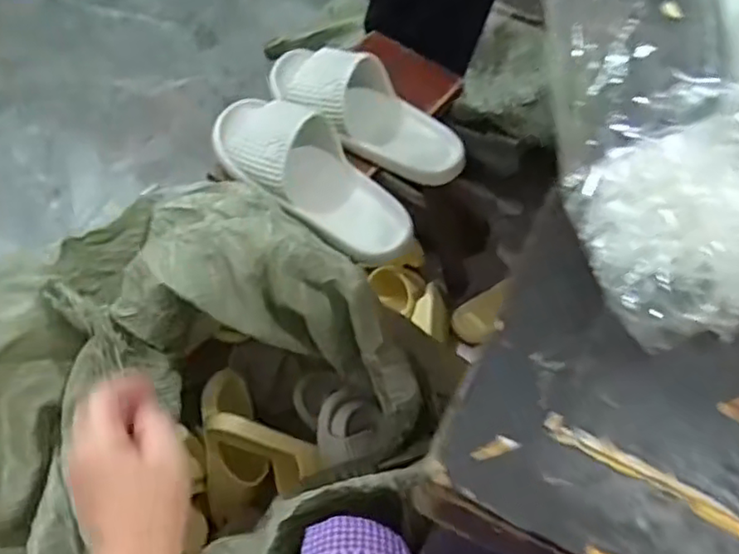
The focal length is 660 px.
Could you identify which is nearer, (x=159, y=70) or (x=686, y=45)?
(x=686, y=45)

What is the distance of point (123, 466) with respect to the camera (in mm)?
365

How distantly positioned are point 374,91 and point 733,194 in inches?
24.53

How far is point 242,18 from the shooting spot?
189.0 cm

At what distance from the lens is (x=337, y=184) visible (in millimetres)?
786

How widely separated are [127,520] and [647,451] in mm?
263

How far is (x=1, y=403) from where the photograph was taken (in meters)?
0.765

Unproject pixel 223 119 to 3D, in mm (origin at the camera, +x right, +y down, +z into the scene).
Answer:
(-184, -199, 836)

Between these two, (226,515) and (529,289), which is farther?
(226,515)

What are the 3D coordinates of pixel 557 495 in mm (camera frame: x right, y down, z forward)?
(75, 87, 262)

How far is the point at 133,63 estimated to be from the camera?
1.779 m

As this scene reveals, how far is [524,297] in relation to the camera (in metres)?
0.306

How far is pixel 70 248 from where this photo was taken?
761mm

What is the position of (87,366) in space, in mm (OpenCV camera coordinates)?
(-309, 99, 725)

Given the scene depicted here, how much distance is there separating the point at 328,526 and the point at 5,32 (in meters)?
1.746

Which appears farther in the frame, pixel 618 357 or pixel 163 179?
pixel 163 179

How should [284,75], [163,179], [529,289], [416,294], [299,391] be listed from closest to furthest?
[529,289] → [284,75] → [299,391] → [416,294] → [163,179]

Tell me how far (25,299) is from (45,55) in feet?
4.227

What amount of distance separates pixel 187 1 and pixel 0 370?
4.406 feet

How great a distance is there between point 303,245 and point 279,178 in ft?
0.366

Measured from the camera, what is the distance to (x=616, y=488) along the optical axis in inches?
10.35

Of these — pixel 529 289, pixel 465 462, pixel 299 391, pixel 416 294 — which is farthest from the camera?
pixel 416 294

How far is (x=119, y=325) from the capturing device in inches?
28.98
